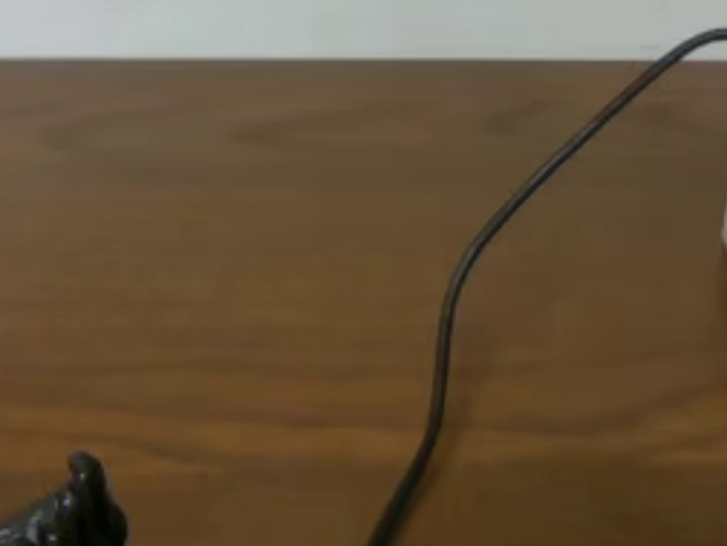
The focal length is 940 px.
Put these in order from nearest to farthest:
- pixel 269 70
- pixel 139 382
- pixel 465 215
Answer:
pixel 139 382 → pixel 465 215 → pixel 269 70

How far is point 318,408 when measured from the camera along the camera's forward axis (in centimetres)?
35.4

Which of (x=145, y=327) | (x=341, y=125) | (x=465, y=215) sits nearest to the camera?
(x=145, y=327)

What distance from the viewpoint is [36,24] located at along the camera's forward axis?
63.4 centimetres

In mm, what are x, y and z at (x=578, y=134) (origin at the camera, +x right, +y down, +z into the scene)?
(114, -73, 482)

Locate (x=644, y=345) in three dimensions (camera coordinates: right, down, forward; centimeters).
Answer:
(11.2, 2.9, 36.3)

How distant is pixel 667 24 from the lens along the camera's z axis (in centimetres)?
57.4

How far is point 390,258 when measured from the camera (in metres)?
0.43

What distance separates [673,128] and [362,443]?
0.28m

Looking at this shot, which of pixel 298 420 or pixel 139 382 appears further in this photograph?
pixel 139 382

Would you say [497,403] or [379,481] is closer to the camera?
[379,481]

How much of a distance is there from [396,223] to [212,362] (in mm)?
116

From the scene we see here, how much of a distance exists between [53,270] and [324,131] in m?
0.16

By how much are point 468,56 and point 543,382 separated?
1.034ft

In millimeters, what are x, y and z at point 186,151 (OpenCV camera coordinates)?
(-91, -66, 527)

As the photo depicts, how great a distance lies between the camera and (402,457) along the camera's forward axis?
0.33m

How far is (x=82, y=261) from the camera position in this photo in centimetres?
44.8

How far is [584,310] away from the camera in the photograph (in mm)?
384

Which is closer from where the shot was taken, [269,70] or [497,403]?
[497,403]

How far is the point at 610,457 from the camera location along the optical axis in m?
0.32

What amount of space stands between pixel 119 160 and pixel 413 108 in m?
0.16

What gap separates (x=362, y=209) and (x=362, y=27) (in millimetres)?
189

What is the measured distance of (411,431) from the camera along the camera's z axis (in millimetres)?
340
